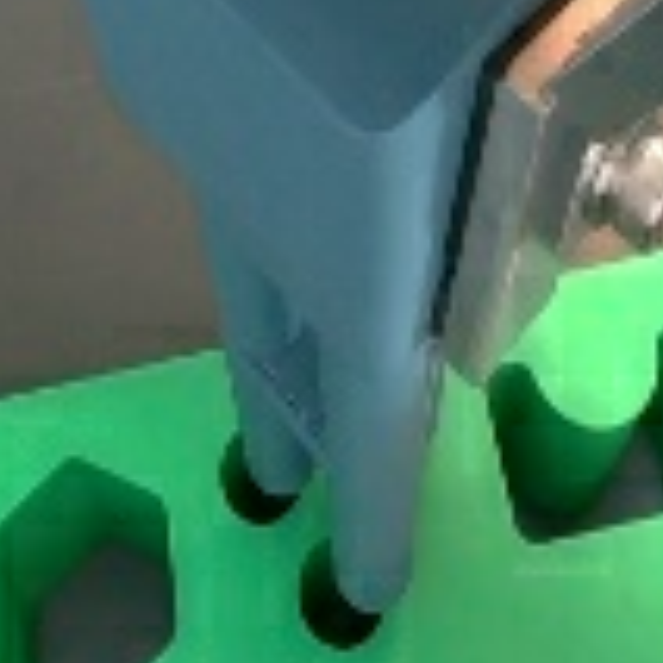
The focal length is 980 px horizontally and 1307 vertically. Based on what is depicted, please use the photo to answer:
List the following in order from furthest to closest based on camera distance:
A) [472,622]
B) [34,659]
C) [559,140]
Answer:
[34,659] → [472,622] → [559,140]

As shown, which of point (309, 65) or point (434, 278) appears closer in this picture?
point (309, 65)

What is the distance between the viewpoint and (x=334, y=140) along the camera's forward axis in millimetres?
123

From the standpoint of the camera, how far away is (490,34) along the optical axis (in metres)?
0.12

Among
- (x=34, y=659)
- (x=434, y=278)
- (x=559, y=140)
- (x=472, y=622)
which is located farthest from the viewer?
(x=34, y=659)

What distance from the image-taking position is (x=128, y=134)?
358mm

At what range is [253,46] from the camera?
0.411ft

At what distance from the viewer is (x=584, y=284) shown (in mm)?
281

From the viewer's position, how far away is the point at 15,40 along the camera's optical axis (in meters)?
0.37

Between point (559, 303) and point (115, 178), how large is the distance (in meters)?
0.16

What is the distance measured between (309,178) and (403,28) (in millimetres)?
21

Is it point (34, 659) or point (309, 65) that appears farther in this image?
point (34, 659)

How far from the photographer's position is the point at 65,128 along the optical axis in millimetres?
358

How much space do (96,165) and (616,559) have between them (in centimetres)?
20.6

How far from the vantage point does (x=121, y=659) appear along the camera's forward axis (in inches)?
11.23

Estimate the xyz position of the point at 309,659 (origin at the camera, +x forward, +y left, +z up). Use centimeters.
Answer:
(24.2, 0.6, -6.1)

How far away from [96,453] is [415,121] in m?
0.16

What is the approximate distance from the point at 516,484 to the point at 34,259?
173mm

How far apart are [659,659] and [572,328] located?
70mm

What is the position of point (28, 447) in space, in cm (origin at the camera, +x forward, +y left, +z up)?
(26.0, 8.2, -2.4)

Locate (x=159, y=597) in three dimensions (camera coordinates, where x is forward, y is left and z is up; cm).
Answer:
(29.2, 5.2, -6.0)

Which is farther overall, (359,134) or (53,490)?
(53,490)

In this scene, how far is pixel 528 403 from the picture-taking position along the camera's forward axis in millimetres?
278
